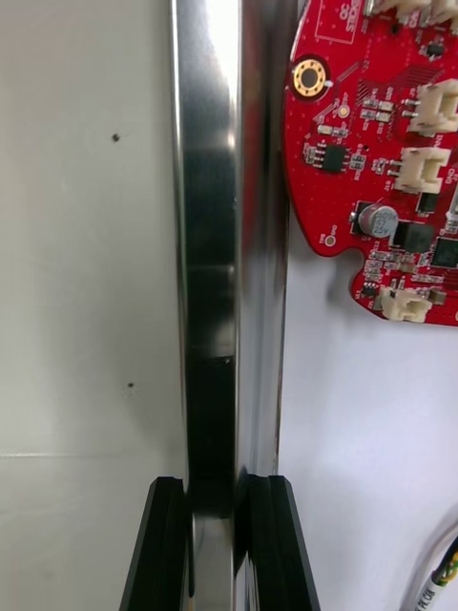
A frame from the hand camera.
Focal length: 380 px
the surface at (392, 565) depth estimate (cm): 17.4
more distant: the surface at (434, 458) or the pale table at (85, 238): surface at (434, 458)
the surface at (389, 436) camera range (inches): 6.0
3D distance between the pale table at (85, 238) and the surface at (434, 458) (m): 0.163
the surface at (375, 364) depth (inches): 5.6
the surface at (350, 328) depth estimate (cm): 13.8
